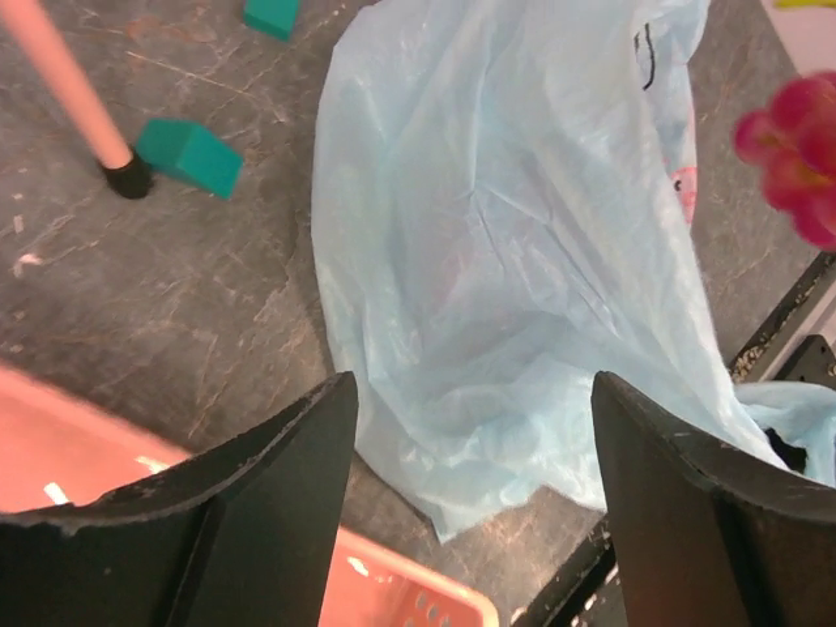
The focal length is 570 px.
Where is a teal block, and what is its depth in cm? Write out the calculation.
Location: (178, 146)
Edge pixels: (179, 180), (201, 125)
Size in pixels = √((201 - 179)² + (180 - 125)²) = 59 px
Physical size ≈ 2.9 cm
Distance = focal length × physical size / size in pixels = 570 × 2.9 / 59 = 28.0 cm
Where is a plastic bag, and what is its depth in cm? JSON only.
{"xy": [506, 260], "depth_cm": 27.4}
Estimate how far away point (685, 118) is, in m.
0.346
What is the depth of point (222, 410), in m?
0.296
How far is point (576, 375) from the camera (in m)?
0.269
